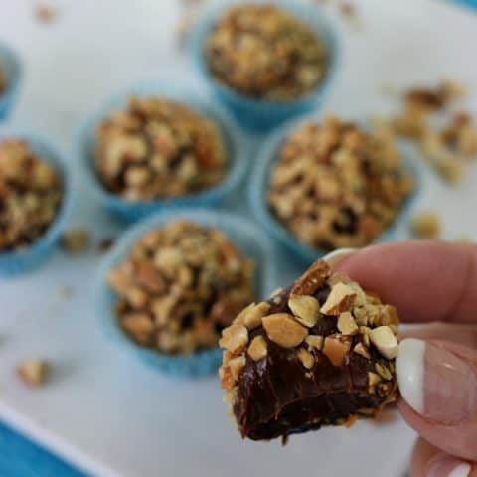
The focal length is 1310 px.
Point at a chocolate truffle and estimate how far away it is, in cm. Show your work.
Pixel: (310, 358)
Edges: (227, 401), (396, 312)
Size in the image = sqrt((396 - 227)**2 + (401 - 312)**2) = 191 px
True size ~ 3.1 cm
Distance from the camera = focal length * true size / size in the image = 1310 * 3.1 / 191 = 21.3 cm
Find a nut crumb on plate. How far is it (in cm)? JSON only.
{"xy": [33, 372], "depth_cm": 29.4}
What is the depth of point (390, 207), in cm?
32.2
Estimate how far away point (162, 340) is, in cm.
29.1
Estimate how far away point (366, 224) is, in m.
0.312
